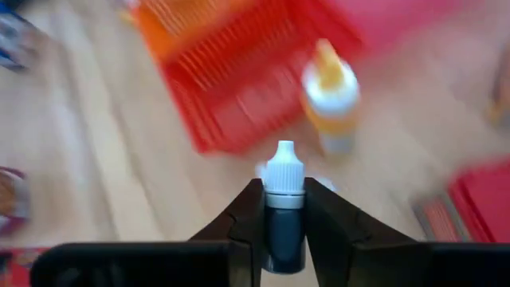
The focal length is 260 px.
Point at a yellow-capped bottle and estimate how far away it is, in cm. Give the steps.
Position in the image: (330, 80)
Edges: (304, 97), (358, 97)
Size in pixels = 358 - 304 = 54 px
True size ≈ 3.1 cm
Distance from the camera = focal length × true size / size in pixels = 260 × 3.1 / 54 = 14.9 cm
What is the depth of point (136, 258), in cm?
3.5
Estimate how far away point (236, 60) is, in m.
0.27
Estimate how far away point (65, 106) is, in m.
0.35
